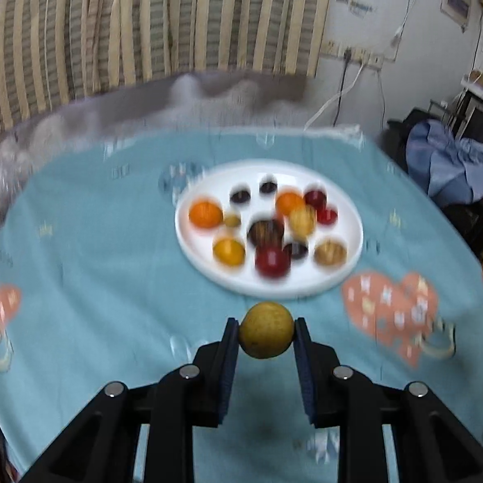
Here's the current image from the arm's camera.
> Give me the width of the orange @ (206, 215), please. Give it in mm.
45 millimetres.
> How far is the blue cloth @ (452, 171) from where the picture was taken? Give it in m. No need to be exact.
0.76 metres.
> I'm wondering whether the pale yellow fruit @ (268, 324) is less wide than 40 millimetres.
Yes.
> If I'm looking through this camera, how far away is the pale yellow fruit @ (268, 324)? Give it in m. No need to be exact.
0.11 metres.
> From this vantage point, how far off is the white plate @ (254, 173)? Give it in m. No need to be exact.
0.40 metres.
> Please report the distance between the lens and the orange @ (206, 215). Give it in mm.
312 millimetres.
